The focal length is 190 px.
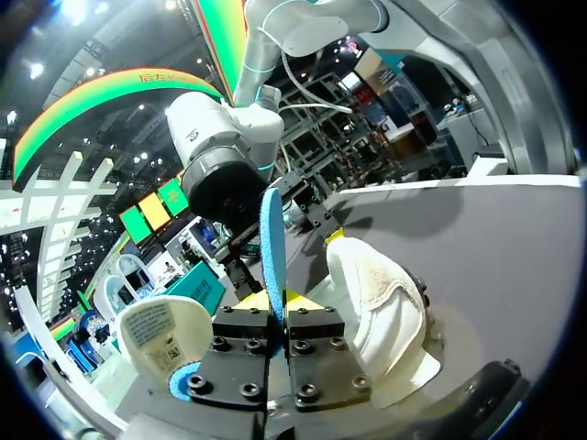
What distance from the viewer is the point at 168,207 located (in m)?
6.034

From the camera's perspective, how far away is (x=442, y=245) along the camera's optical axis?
0.179 meters

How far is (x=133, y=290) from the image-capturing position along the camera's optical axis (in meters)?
3.744

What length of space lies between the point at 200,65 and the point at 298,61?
317.7 cm

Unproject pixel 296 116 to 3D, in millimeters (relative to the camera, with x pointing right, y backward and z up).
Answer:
(130, -2192, 1274)

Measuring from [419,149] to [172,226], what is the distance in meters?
7.141

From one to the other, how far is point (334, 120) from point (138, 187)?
22.609 ft

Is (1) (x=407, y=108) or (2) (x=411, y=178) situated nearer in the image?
(1) (x=407, y=108)

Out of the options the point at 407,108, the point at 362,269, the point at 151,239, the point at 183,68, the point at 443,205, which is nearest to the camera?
the point at 362,269

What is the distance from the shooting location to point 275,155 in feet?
1.216

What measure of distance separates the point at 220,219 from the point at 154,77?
5132 millimetres

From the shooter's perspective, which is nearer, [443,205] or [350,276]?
[350,276]

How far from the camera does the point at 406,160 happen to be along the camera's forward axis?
2.711 meters

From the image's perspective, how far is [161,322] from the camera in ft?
0.309

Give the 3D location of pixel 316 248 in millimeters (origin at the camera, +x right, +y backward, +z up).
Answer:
(75, -471, -74)

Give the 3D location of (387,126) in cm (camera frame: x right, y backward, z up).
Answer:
(238.4, -376.0, 216.5)

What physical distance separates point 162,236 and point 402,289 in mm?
7213

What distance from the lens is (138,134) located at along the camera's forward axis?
399.6cm

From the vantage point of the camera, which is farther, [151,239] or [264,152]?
[151,239]

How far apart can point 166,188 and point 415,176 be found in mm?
7227

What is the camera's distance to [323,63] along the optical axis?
473.5 centimetres

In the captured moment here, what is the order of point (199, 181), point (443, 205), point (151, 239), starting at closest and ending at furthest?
1. point (199, 181)
2. point (443, 205)
3. point (151, 239)

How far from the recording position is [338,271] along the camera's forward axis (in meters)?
0.118
